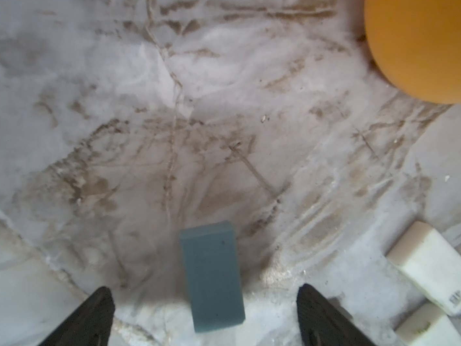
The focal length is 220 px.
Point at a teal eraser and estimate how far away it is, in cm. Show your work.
Location: (209, 308)
Opposite edges: (186, 281), (239, 272)
Size in the image = √((239 − 186)² + (281 − 272)²) = 54 px
True size ≈ 2.3 cm
Depth = focal length × true size / size in the image = 220 × 2.3 / 54 = 9.4 cm
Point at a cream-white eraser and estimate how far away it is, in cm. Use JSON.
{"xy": [423, 256], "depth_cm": 10.6}
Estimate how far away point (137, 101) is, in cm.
9.5
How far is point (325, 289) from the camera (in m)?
0.115
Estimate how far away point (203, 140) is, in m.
0.099
